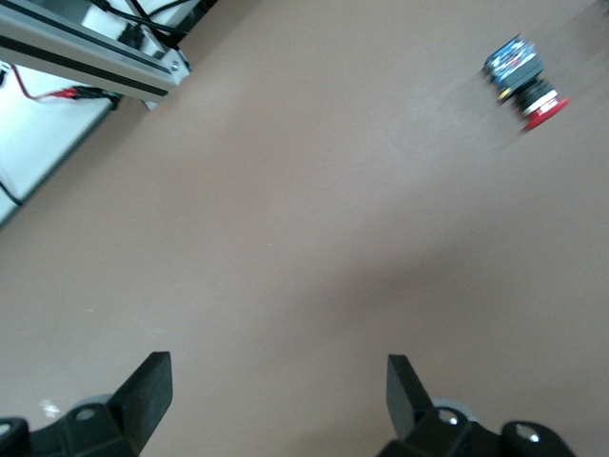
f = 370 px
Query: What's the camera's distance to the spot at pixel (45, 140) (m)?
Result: Its depth is about 0.533 m.
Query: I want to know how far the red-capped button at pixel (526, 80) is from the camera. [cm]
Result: I'd say 33.2 cm.
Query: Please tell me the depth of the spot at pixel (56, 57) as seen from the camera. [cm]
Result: It's roughly 31.7 cm from the lens.
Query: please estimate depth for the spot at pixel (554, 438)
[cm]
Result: The spot at pixel (554, 438) sits about 9.5 cm away.
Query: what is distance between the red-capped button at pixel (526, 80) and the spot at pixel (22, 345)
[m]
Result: It comes to 0.798 m.
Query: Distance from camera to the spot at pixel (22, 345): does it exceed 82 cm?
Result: No.
